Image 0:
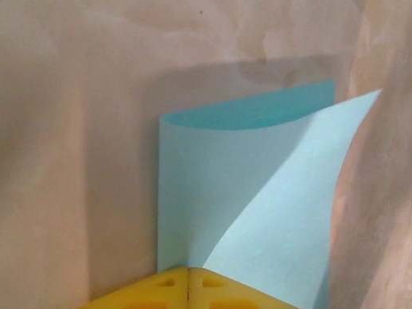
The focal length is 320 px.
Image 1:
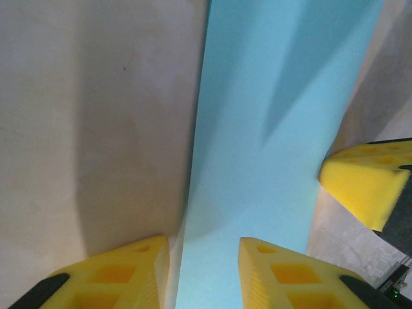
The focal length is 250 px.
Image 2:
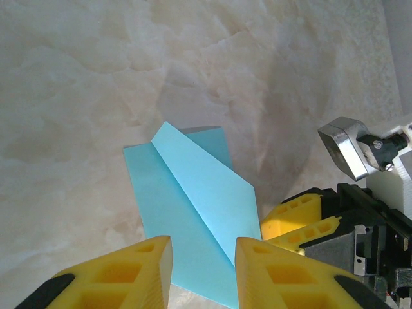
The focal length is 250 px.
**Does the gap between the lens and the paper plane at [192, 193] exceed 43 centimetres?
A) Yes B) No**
B

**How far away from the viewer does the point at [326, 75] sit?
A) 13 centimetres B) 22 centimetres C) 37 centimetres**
C

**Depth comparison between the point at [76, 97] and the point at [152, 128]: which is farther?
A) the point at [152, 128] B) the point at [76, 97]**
A

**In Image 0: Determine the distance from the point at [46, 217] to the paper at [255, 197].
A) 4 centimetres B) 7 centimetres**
B

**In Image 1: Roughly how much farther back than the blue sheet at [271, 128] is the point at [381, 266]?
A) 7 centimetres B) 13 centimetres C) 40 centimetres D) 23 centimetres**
D

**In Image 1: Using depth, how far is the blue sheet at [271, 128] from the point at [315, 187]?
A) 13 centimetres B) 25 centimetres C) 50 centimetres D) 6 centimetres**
D

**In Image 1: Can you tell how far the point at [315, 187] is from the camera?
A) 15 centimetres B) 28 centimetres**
A

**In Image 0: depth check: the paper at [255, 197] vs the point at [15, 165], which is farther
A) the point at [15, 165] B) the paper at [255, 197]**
B

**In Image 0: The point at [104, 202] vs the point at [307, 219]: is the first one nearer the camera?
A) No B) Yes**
B

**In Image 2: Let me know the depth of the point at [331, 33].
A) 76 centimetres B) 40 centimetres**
B

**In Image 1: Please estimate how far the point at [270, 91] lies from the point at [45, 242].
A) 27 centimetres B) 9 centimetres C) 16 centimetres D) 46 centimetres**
B

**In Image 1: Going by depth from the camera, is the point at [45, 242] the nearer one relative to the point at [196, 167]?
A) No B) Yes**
B

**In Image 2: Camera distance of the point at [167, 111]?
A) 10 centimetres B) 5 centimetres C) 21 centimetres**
C

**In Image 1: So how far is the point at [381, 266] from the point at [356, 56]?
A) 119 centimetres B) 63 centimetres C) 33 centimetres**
C

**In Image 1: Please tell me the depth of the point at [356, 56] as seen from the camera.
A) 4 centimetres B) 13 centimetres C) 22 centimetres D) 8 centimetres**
B

